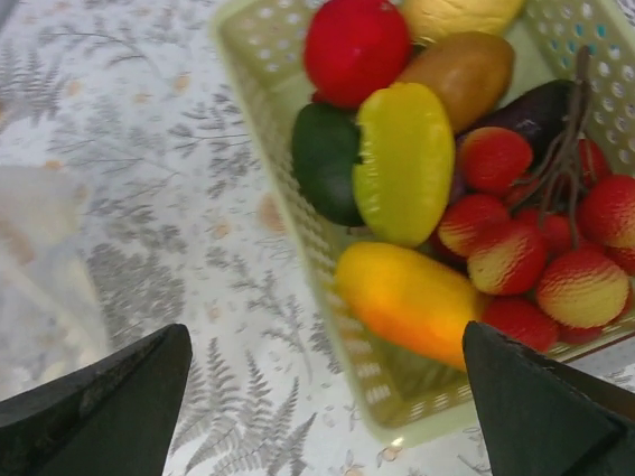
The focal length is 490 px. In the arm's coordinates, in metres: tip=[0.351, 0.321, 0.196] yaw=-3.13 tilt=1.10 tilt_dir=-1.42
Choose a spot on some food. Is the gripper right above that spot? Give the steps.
Food: at (413, 301)
Where the gripper would land: (400, 356)
Gap right in the image ≈ 0.015 m
Gap up in the image ≈ 0.028 m
Image right, in the arm's axes = (cos(yaw), sin(yaw)) = (cos(-3.13), sin(-3.13)) = (-1.000, -0.012)
Image up, in the arm's axes = (-sin(yaw), cos(yaw)) = (0.012, -1.000)
Move = gap right × image right + gap up × image up = 0.015 × (-1.000, -0.012) + 0.028 × (0.012, -1.000) = (-0.015, -0.028) m
Target = tip + move = (0.351, 0.321) + (-0.015, -0.028) = (0.336, 0.293) m
Distance to move = √((-0.015)² + (-0.028)²) = 0.032 m
Lined up (within 0.02 m)? 0.032 ≥ 0.02, so no
